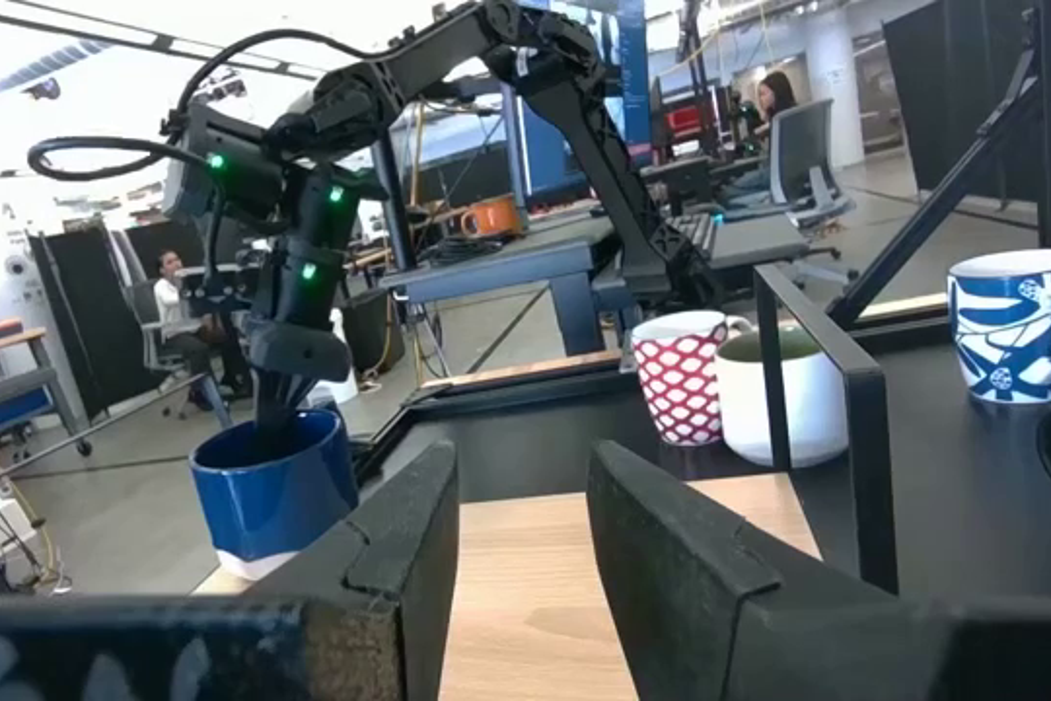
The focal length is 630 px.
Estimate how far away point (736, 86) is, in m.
3.797
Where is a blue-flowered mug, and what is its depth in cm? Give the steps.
Location: (1016, 291)
Edge pixels: (1015, 252), (1015, 402)
Apparent size = 402 − 252 = 150 px
Real size ≈ 11.7 cm
Distance from the camera = focal length × real size / apparent size = 630 × 11.7 / 150 = 49.1 cm
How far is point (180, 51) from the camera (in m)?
4.453
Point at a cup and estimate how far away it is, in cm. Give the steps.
Location: (676, 341)
Edge pixels: (690, 312), (690, 444)
Apparent size = 444 − 312 = 132 px
Real size ≈ 12.3 cm
Distance from the camera = focal length × real size / apparent size = 630 × 12.3 / 132 = 58.7 cm
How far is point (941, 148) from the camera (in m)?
3.303
